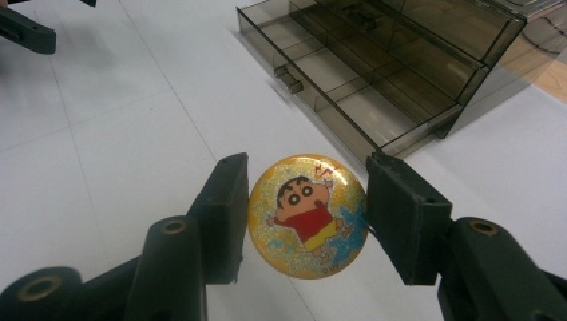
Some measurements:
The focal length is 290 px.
**Question:** For a 3 inches opening, is the round badge narrow enough?
**Answer:** Yes.

**Question:** Please report the distance between the lens and the round badge. In inches, please. Round it.
**Answer:** 3 inches.

